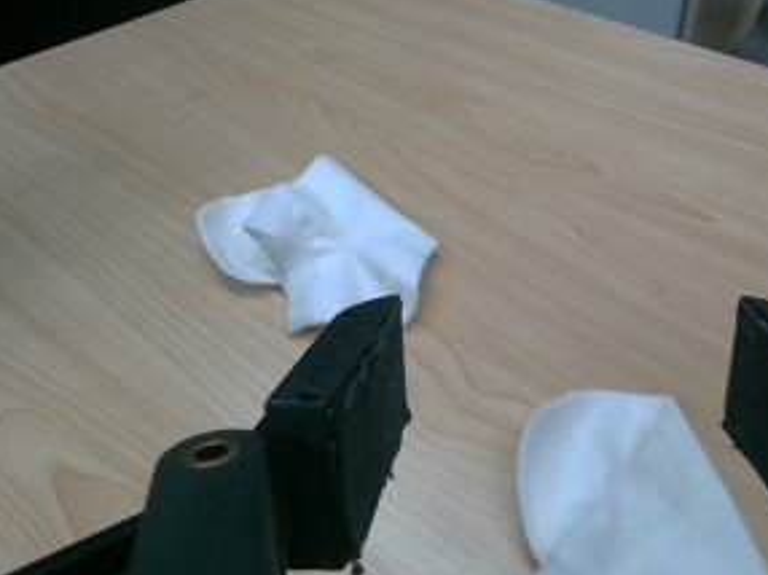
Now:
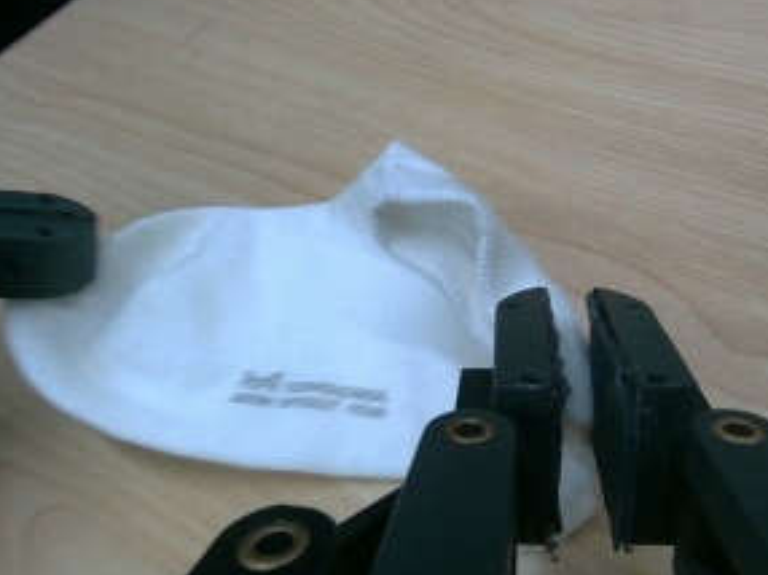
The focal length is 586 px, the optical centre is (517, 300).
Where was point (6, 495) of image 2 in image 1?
out of view
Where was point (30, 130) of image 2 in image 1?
[29, 136]
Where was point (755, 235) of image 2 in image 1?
[506, 331]
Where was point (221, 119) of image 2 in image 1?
[194, 173]
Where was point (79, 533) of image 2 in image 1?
[35, 427]
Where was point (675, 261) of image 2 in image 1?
[459, 336]
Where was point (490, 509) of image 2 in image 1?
on the gripper
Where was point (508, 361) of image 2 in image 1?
on the gripper
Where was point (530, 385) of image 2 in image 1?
on the gripper
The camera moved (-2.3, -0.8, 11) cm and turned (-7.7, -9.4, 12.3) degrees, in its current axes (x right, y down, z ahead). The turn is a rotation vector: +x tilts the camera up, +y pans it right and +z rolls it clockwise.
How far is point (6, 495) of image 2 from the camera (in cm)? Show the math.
In image 1: out of view, so can't triangulate
Depth by eye ≈ 16.4 cm
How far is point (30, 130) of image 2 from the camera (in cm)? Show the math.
In image 1: (29, 136)
Lens distortion: small
Without the rotation = (29, 136) rotated by (7.7, 9.4, -12.3) degrees = (132, 164)
Parallax in x = 132 - 30 = 102 px
Pixels from centre = 132 - 517 = -385 px
Depth = (focal length * move right - pixels from centre * move ahead) / parallax = (586 * (-2.3) - (-385) * 11) / 102 = (-1347.8 - (-4235)) / 102 = 2887.2 / 102 = 28.3 cm
